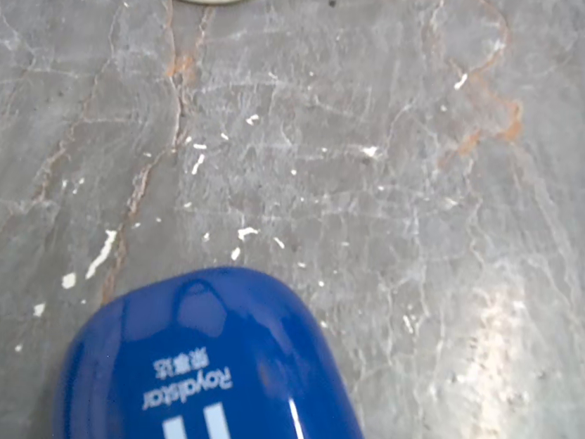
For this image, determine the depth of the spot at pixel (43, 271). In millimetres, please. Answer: 117 mm.
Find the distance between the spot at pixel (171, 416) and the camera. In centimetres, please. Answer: 7.6 cm.
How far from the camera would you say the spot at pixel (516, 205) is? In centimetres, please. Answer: 13.4 cm.
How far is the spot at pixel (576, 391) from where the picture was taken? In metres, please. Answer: 0.115 m.
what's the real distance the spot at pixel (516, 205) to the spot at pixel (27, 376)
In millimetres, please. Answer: 132 mm.
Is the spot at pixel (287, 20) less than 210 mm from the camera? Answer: Yep.
